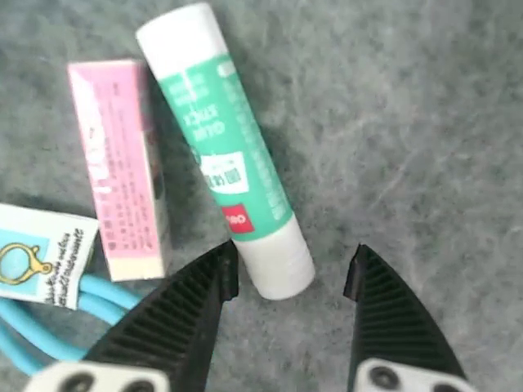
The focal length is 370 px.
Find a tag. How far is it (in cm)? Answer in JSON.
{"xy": [41, 254], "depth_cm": 10.8}
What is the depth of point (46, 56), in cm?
9.9
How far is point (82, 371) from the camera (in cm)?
7.1
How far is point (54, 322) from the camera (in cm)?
12.2
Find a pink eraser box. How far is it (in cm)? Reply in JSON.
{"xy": [123, 163], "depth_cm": 9.4}
